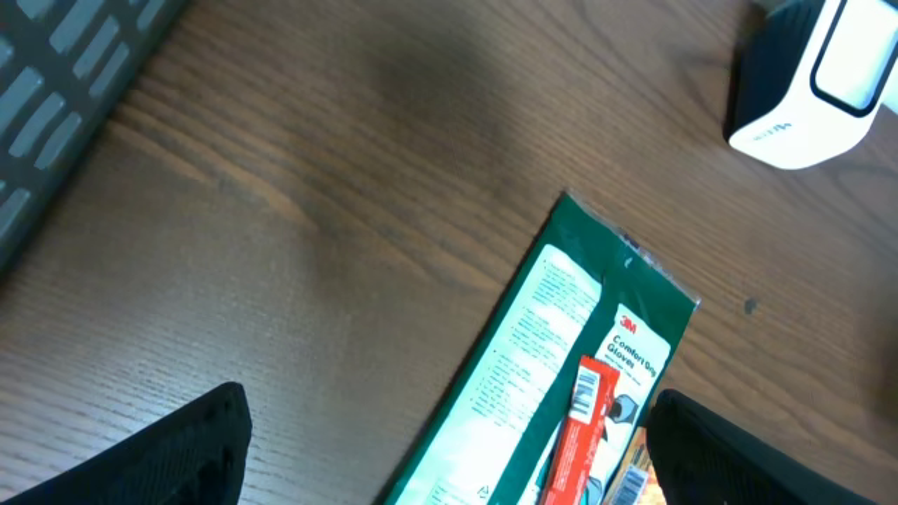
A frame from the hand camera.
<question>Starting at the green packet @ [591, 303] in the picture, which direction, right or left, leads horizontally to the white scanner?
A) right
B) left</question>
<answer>A)</answer>
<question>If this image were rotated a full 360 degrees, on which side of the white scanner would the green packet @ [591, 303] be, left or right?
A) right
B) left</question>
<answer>B)</answer>
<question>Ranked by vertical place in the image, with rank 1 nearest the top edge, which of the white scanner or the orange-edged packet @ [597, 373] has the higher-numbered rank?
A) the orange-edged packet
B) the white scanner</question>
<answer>A)</answer>
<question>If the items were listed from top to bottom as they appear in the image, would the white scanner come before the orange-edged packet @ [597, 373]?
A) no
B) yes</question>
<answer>B)</answer>
